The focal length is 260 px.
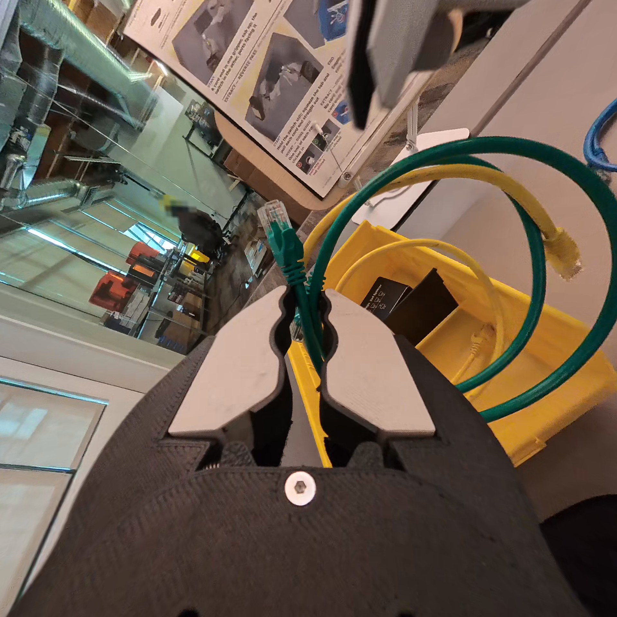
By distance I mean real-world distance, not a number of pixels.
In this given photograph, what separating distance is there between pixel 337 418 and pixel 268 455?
1.308 feet

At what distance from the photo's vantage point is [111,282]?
11.434 ft

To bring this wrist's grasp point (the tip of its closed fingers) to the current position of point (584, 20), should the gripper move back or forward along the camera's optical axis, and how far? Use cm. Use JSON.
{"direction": "forward", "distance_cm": 23.1}

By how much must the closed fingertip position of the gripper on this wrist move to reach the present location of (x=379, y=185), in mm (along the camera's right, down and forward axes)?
(31, -44, -32)

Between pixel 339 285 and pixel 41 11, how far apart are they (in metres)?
4.24

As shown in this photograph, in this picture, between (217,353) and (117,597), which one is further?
(217,353)

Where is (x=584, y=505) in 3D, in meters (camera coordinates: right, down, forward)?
(0.189, 0.135, 0.177)

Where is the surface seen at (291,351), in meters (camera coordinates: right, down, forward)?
(-0.025, 0.061, 0.370)

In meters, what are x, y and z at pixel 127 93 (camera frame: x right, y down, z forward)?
(-3.293, -3.894, 4.699)

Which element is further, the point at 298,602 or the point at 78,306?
the point at 78,306

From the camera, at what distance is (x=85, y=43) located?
312.3 centimetres

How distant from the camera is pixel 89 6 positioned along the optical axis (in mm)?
3300

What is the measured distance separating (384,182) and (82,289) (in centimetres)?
510.7

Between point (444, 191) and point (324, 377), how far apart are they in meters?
0.47

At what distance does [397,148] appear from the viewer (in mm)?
2059

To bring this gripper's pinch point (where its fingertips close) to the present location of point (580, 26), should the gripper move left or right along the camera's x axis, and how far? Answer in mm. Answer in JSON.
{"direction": "right", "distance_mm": 395}

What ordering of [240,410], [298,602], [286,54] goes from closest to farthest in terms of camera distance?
[298,602], [240,410], [286,54]

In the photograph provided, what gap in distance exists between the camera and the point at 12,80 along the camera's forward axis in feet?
7.57

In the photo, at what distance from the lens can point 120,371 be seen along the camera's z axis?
9.202 ft

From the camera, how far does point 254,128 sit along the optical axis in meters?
0.39

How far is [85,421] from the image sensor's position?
2.46 m

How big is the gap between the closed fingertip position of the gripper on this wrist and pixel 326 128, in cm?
36.8

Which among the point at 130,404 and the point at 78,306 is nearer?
the point at 130,404

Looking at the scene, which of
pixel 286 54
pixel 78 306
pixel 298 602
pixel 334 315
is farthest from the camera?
pixel 78 306

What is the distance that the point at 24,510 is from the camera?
1787 mm

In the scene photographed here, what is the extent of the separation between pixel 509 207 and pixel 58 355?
11.610ft

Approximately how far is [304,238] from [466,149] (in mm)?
2638
